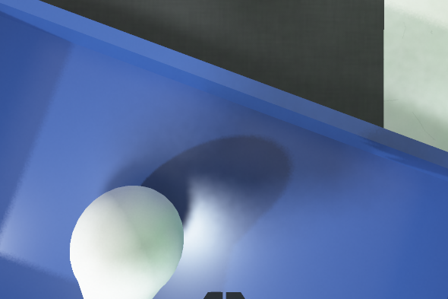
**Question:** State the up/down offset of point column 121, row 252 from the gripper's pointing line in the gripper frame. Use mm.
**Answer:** up by 5 millimetres

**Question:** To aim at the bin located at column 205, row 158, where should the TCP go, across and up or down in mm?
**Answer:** left by 11 millimetres, up by 27 millimetres

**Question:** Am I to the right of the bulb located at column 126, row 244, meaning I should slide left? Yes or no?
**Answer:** yes

